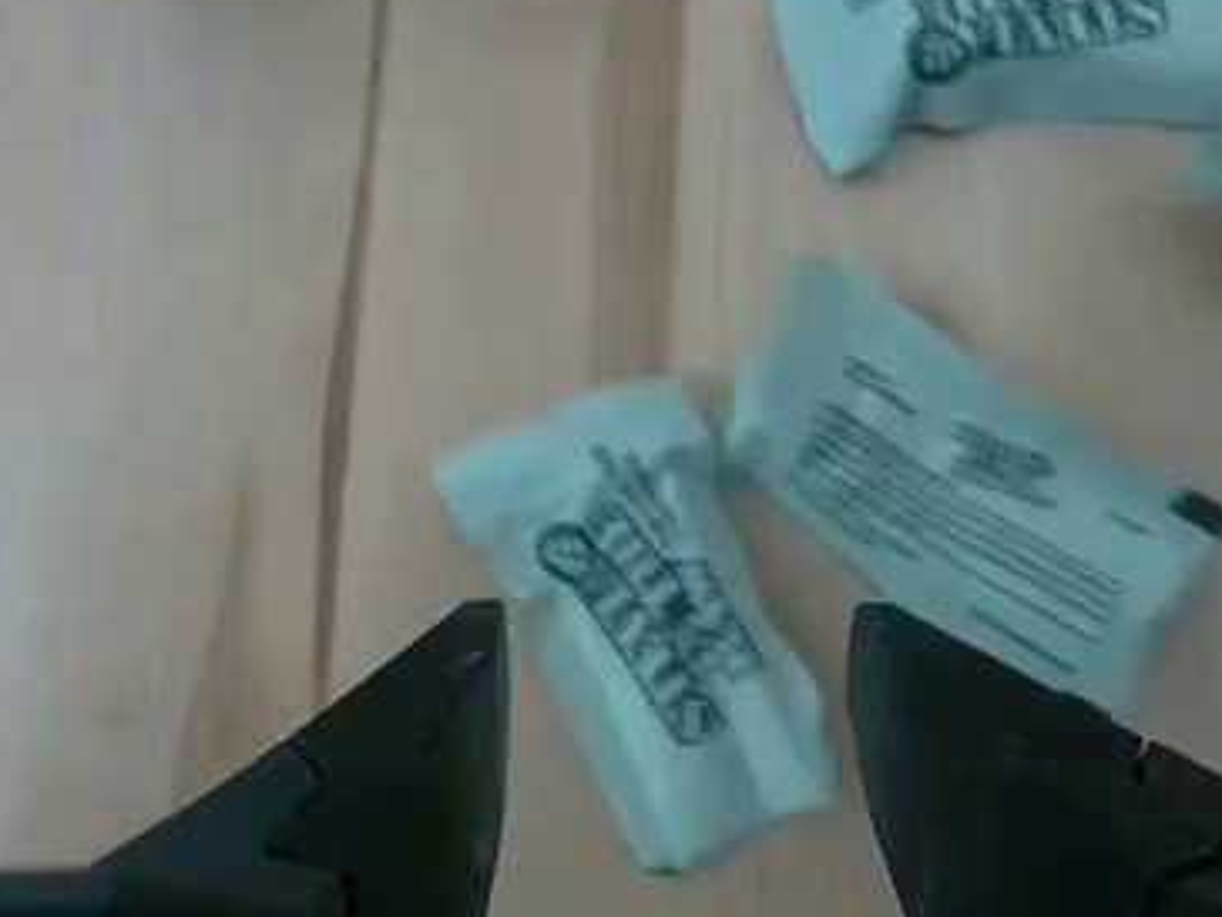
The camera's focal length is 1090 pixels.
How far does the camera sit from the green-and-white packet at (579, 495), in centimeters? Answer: around 13.9 cm
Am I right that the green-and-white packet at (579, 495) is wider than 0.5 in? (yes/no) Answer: yes
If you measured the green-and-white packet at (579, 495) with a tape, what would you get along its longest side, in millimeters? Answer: around 58 mm
